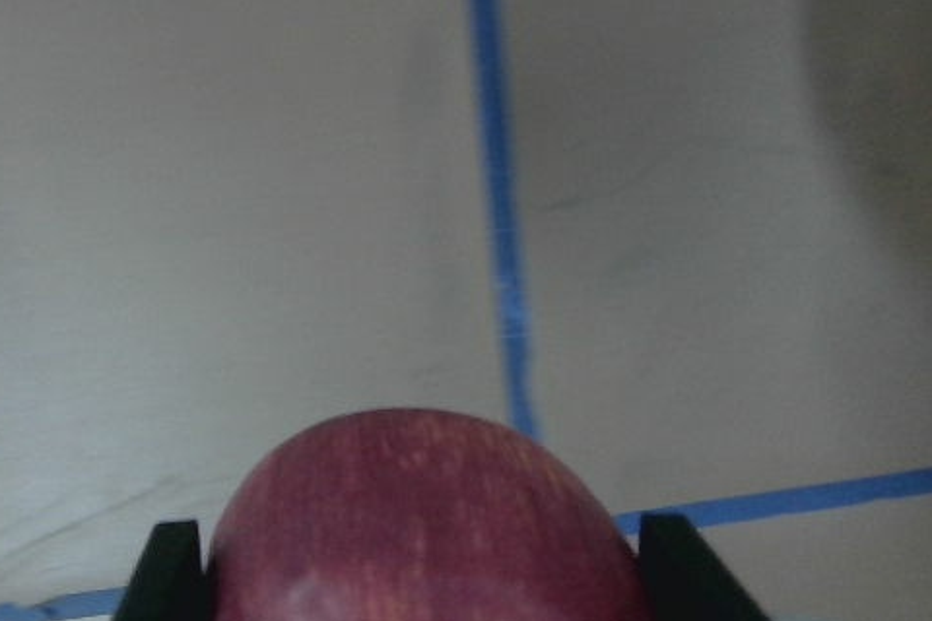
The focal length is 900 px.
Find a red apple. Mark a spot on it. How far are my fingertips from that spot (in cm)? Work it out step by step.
Where the fingertips would meet: pixel (416, 554), depth ≈ 16.0 cm
Red apple: pixel (404, 550), depth ≈ 13.6 cm
Ahead = object depth − fingertip depth = 13.6 − 16.0 = -2.4 cm
Right of the fingertips ≈ -0.3 cm
Down from the fingertips ≈ -0.9 cm
Distance = √(ahead² + right² + down²) = √((-2.4)² + (-0.3)² + (-0.9)²) = 2.6 cm
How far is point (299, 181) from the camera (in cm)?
30.2
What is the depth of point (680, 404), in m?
0.315
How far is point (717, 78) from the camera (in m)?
0.296
